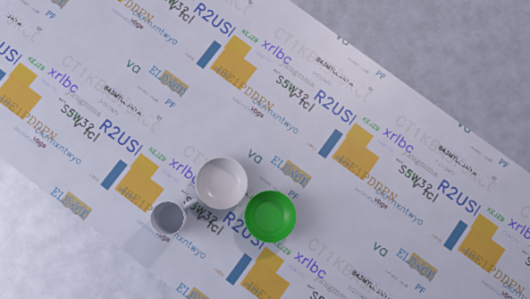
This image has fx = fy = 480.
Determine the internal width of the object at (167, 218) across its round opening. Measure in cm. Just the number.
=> 7
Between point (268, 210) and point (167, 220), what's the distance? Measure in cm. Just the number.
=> 24
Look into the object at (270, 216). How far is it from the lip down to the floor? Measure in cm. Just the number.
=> 3
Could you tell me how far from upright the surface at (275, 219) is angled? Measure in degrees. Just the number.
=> 90
